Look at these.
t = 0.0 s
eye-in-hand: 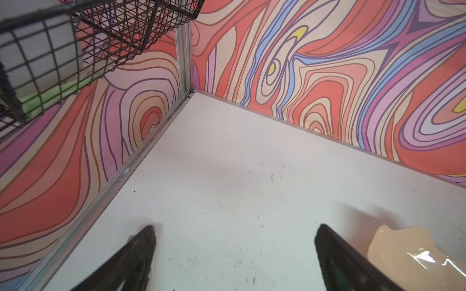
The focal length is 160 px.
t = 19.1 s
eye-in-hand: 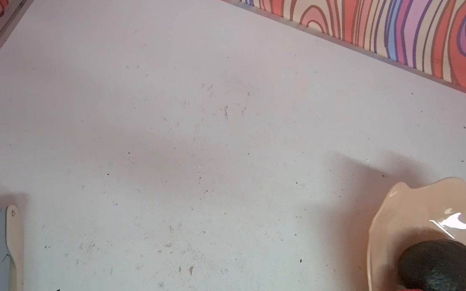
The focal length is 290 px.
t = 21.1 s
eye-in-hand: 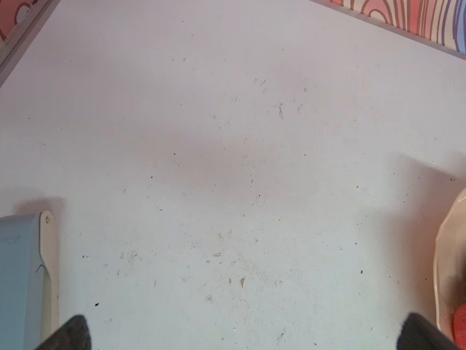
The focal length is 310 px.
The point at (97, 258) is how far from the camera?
30.3 cm
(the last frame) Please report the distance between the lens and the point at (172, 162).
34.8 cm
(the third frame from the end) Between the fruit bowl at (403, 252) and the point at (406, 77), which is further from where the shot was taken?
the point at (406, 77)
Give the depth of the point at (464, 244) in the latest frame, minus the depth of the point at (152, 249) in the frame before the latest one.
6.2 cm
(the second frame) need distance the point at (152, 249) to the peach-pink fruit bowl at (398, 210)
30.4 cm
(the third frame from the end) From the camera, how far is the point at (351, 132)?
54.5 cm
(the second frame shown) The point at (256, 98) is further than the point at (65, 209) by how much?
15.4 cm
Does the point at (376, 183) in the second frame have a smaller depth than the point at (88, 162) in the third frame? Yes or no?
no
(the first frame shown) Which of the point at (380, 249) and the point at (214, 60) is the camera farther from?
the point at (214, 60)
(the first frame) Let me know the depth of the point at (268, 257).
31.2 cm
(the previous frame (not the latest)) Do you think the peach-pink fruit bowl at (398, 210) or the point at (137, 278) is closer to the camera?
the point at (137, 278)
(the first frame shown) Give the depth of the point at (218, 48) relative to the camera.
49.5 cm
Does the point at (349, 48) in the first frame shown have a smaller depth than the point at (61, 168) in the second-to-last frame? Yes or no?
no
